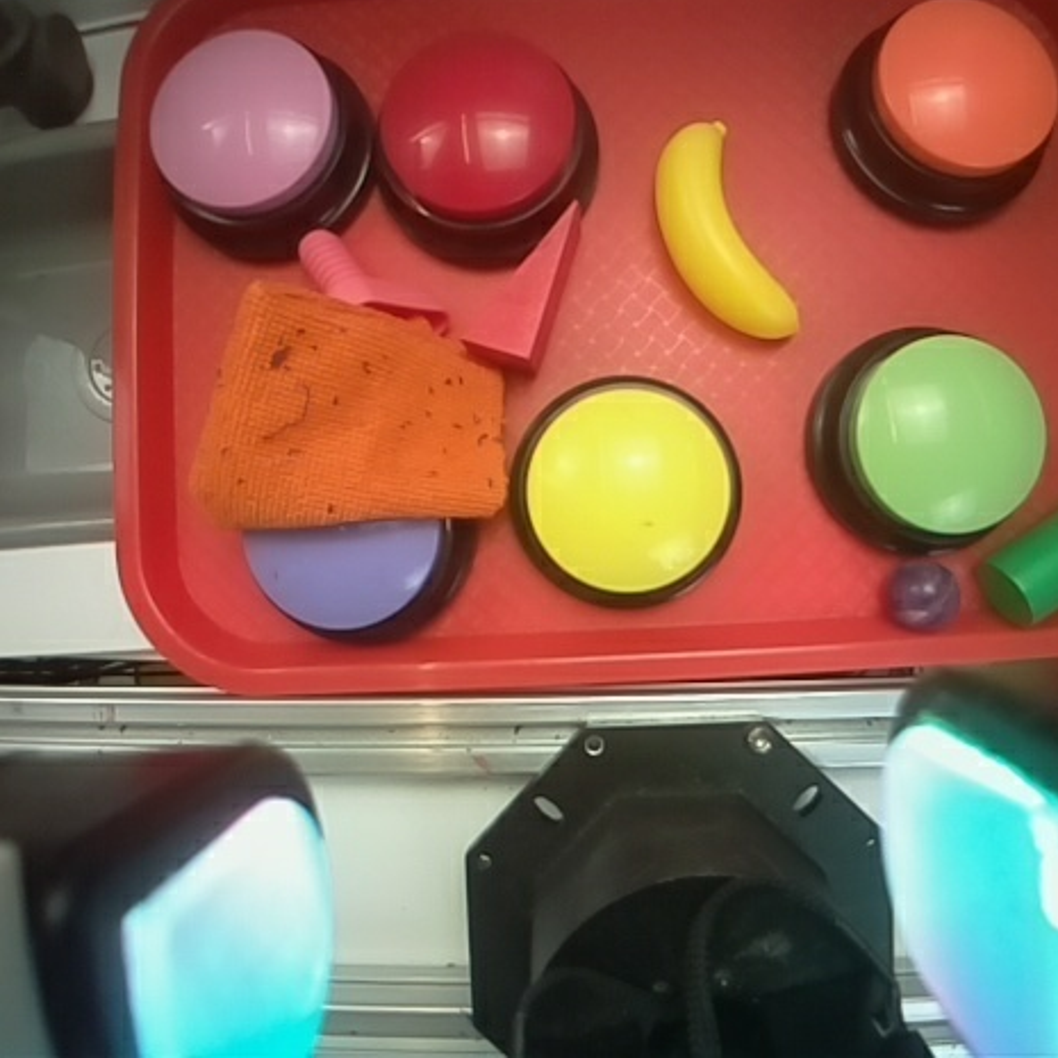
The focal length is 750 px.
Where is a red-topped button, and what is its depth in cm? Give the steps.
Location: (483, 119)
Endpoints: (379, 119), (581, 148)
Apparent size = √((581 - 379)² + (148 - 119)²) = 204 px
Real size ≈ 7.4 cm
Depth = focal length × real size / apparent size = 750 × 7.4 / 204 = 27.2 cm
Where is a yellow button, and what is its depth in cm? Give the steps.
Location: (624, 485)
Endpoints: (544, 572), (704, 412)
Apparent size = √((704 - 544)² + (572 - 412)²) = 226 px
Real size ≈ 8.0 cm
Depth = focal length × real size / apparent size = 750 × 8.0 / 226 = 26.5 cm
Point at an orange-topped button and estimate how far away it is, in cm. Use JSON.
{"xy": [965, 87], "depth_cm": 26.2}
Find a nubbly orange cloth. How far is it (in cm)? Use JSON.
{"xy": [349, 415], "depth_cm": 23.3}
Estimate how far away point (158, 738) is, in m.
0.29
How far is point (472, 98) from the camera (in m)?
0.26
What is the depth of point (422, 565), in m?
0.26
